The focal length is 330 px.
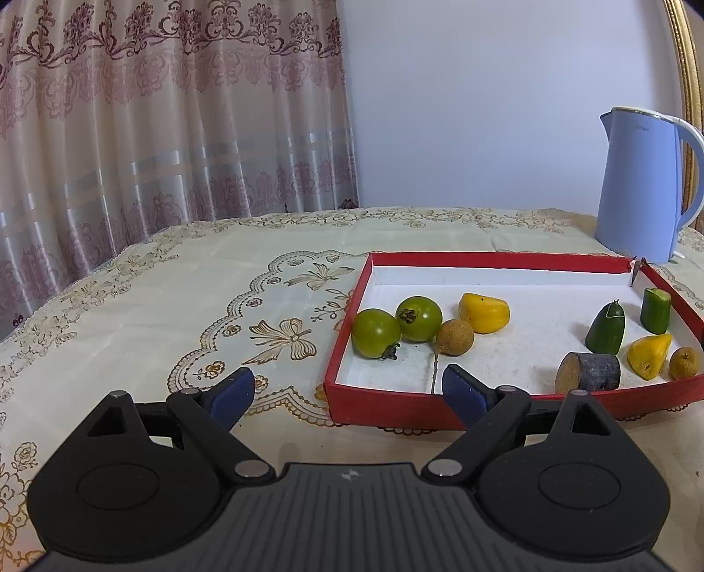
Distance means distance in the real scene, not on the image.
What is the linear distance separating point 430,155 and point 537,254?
99.4 cm

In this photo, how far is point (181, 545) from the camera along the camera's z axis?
3.7 centimetres

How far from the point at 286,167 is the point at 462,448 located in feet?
3.97

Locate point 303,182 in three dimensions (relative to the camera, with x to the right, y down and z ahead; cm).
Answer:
(-17.6, -42.1, 120.8)

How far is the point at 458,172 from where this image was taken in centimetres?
113.6

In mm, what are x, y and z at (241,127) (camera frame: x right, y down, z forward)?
(-333, -507, 888)

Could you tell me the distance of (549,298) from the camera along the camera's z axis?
28.0 centimetres

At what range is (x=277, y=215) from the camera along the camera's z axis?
2.154ft

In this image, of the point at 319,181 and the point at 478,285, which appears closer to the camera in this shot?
the point at 478,285

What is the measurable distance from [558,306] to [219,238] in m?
0.53

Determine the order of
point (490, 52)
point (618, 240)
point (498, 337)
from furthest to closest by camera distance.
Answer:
point (490, 52), point (618, 240), point (498, 337)

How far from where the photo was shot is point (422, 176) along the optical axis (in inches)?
47.70

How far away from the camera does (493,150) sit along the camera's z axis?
3.407 feet

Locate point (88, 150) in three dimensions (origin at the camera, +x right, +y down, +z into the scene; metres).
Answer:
(-0.626, -0.339, 0.547)

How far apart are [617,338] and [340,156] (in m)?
1.28

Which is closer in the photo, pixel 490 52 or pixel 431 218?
pixel 431 218

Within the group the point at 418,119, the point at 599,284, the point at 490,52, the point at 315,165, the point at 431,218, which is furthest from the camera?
the point at 315,165

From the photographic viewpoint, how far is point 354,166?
131.7 cm

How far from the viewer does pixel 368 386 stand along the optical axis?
0.699 ft

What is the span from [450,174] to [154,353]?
1169 millimetres

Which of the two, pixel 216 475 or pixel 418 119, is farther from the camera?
pixel 418 119

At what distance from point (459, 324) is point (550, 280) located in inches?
6.20

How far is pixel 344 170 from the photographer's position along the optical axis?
132.5 cm
